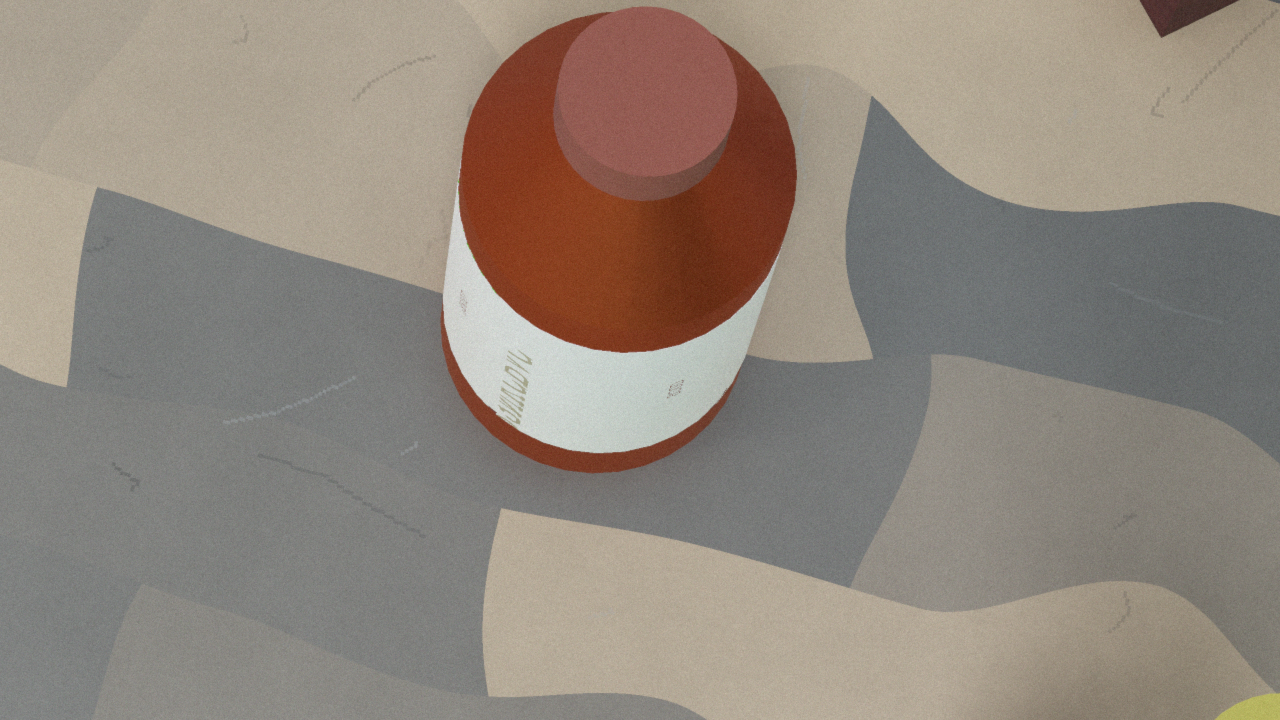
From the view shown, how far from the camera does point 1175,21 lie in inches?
40.57

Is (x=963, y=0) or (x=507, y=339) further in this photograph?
(x=963, y=0)

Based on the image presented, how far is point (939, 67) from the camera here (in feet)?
3.389

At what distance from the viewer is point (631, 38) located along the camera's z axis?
0.885m

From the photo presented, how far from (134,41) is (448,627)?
130mm

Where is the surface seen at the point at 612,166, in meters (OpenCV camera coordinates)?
(-0.005, -0.032, 0.878)

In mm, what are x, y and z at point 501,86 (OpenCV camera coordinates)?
(-24, -47, 919)

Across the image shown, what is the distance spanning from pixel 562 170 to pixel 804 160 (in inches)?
5.37

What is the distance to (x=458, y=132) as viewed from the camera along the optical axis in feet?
3.352

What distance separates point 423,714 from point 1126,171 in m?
0.174

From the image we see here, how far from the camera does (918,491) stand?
3.309ft

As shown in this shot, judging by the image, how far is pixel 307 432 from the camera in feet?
3.290

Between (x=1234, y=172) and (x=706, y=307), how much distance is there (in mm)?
159

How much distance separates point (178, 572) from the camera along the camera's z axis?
993 mm

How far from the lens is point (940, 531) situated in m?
1.007

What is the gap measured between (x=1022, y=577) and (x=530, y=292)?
0.140 metres

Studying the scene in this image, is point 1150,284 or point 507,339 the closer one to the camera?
point 507,339

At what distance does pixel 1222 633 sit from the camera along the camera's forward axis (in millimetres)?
1005

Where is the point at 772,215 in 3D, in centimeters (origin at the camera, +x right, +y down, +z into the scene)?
(2.3, -2.5, 91.6)

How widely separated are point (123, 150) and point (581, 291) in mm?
142
